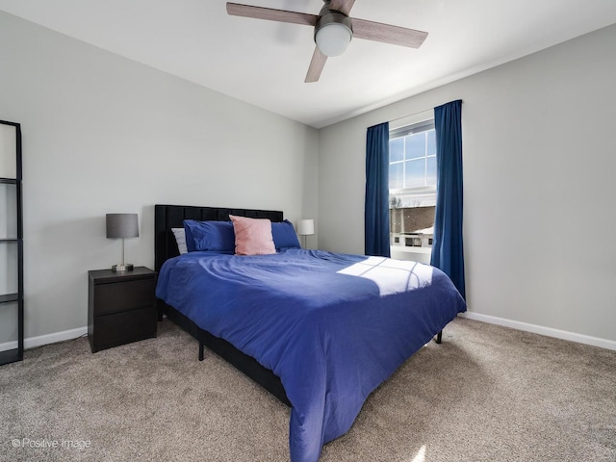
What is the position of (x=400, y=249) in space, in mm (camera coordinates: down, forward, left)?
(262, 3771, -1297)

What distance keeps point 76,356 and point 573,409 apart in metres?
3.33

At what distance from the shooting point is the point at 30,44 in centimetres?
228

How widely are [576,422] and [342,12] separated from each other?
2796mm

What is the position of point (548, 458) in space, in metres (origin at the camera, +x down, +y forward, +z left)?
(1.00, 1.19, -1.06)

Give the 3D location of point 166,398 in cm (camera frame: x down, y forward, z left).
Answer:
(98, 158, 83)

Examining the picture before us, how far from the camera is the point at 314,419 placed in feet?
3.45

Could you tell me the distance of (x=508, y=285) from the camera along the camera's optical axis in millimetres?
2830

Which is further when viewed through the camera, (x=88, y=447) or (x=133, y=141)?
(x=133, y=141)

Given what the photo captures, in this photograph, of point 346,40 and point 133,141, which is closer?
point 346,40

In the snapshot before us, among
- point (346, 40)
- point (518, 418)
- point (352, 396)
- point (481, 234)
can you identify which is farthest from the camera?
point (481, 234)

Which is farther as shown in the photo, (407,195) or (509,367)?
(407,195)

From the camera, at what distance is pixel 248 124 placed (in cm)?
382

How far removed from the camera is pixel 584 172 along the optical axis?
2412mm

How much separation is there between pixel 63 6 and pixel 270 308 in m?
2.87

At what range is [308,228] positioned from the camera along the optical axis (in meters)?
4.27

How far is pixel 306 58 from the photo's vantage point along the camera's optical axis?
2.77 m

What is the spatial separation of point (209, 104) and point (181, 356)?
2900 millimetres

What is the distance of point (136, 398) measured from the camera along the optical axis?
1.58 meters

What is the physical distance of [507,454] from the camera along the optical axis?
1.21 metres

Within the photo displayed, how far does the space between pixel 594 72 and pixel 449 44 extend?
1251mm

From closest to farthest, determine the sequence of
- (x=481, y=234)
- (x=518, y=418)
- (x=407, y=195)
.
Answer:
(x=518, y=418)
(x=481, y=234)
(x=407, y=195)

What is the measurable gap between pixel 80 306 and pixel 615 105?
5.05m
